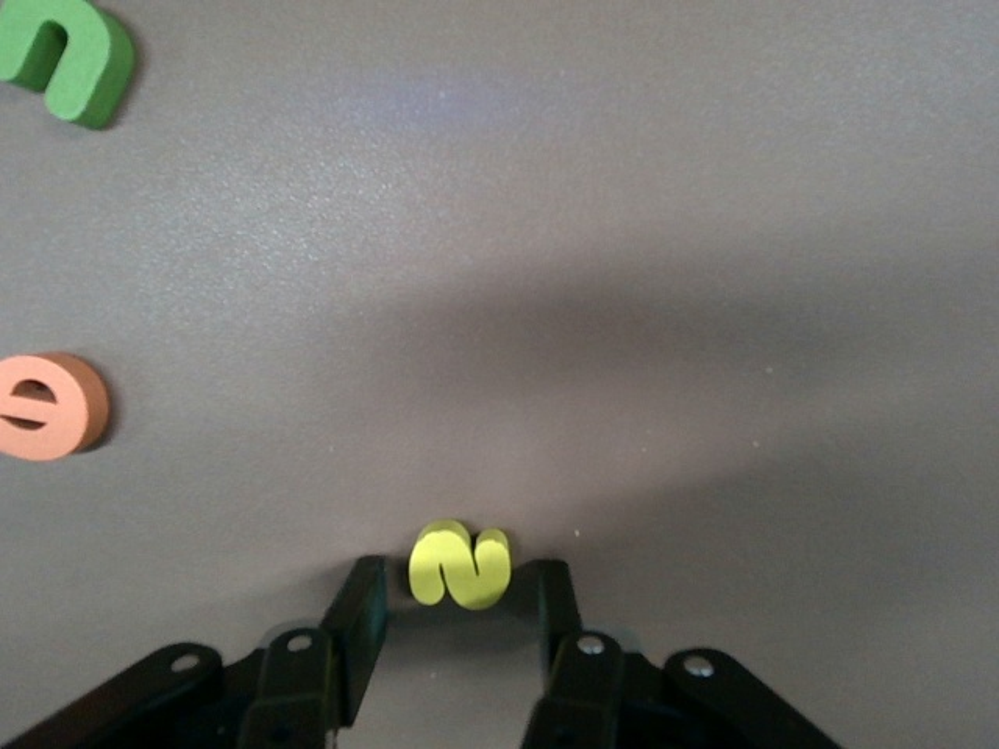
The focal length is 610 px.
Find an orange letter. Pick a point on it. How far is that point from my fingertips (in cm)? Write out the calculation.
Where the fingertips would meet: at (463, 596), depth ~ 16.4 cm
Orange letter: at (49, 408), depth ~ 14.1 cm
Forward = object depth - fingertip depth = 14.1 - 16.4 = -2.3 cm
Right of the fingertips ~ -9.6 cm
Down from the fingertips ~ -5.2 cm
Straight-line distance = sqrt(forward**2 + right**2 + down**2) = sqrt((-2.3)**2 + (-9.6)**2 + (-5.2)**2) = 11.2 cm
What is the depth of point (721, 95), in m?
0.136
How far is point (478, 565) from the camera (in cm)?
14.8
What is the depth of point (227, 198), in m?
0.141
